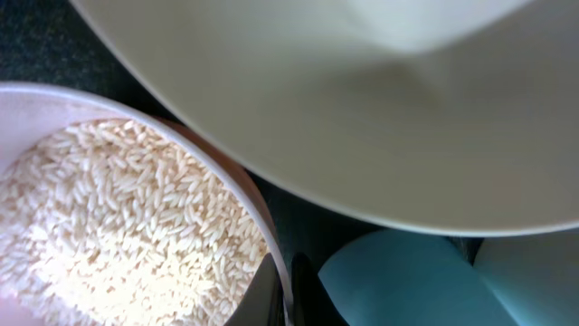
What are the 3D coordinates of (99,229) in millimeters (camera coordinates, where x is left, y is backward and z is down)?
(76, -116, 26)

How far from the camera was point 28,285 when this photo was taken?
0.12 meters

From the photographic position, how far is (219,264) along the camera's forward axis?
11.9 cm

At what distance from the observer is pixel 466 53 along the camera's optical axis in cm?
9.9

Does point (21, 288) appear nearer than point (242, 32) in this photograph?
No

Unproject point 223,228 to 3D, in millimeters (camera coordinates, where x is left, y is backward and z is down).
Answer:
(27, -117, 26)

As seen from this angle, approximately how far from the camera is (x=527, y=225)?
0.07 meters

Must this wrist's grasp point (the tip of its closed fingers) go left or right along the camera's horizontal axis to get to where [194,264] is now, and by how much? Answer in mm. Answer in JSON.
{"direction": "left", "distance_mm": 39}

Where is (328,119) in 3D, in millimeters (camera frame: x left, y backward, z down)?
(-12, -89, -13)

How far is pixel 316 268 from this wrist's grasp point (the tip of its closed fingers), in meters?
0.04

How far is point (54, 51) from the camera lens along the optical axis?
9.5 centimetres

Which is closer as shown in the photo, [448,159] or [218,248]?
[448,159]

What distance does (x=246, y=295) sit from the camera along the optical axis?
66mm

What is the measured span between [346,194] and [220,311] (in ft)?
0.28

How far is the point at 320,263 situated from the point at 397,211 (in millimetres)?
67

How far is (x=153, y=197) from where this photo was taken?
0.12 m

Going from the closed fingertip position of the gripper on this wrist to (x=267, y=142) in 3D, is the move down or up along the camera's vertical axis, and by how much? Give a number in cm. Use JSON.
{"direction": "up", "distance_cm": 3.9}

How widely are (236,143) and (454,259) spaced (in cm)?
10.3

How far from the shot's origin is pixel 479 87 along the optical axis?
9.5 centimetres

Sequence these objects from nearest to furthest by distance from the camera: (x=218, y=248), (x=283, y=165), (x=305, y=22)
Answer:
1. (x=283, y=165)
2. (x=305, y=22)
3. (x=218, y=248)

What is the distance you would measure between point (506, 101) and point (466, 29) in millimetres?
29

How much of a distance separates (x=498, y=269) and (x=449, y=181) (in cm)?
6.9

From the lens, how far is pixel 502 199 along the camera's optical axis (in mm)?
73

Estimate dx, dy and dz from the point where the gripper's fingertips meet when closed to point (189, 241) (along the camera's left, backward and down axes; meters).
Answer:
(0.040, -0.024, -0.002)

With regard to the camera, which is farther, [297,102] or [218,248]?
[218,248]

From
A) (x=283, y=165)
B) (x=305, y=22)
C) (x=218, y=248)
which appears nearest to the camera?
(x=283, y=165)
